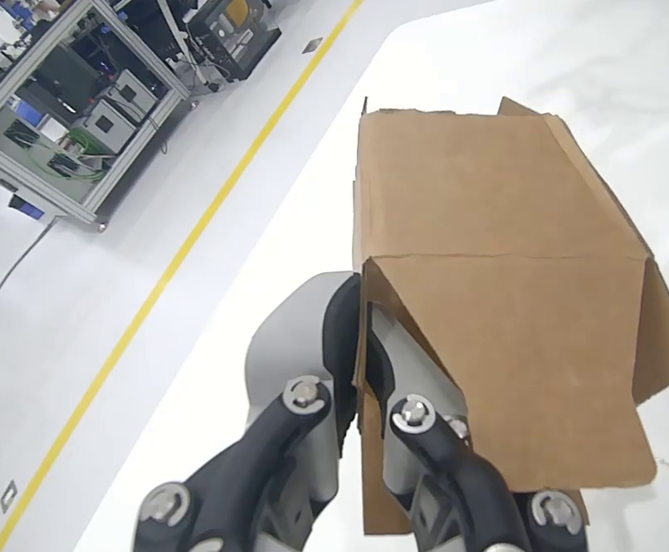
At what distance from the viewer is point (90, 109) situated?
8.887 ft

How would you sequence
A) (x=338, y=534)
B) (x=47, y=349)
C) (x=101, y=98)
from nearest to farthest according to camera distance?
1. (x=338, y=534)
2. (x=47, y=349)
3. (x=101, y=98)

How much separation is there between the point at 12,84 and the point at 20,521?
2.38 metres

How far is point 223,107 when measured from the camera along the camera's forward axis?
9.023 feet

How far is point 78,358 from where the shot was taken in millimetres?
2108

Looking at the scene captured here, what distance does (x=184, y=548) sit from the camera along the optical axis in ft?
0.21

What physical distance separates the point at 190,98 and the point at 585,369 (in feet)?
11.54

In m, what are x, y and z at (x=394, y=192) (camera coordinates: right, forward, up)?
(0.021, 0.143, 0.029)

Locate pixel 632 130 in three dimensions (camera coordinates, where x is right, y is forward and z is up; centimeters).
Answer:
(25.3, 32.4, 12.5)

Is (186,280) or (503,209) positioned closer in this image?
(503,209)

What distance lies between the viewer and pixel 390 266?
122 mm

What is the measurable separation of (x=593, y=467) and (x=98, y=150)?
3.29 meters

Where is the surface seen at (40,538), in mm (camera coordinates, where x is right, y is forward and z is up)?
(-1248, 1568, -1098)

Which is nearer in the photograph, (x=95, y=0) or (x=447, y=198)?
(x=447, y=198)

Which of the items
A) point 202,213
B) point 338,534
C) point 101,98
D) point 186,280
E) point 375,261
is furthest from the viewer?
point 101,98

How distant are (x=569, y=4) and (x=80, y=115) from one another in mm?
3196

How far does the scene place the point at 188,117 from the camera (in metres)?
3.03

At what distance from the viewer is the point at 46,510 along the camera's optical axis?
1.63 m

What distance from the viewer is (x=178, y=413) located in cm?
45.1

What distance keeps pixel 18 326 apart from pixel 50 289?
0.35 meters

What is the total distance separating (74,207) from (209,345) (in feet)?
8.91

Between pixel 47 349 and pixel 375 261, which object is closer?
pixel 375 261

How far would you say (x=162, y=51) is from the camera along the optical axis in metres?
2.91
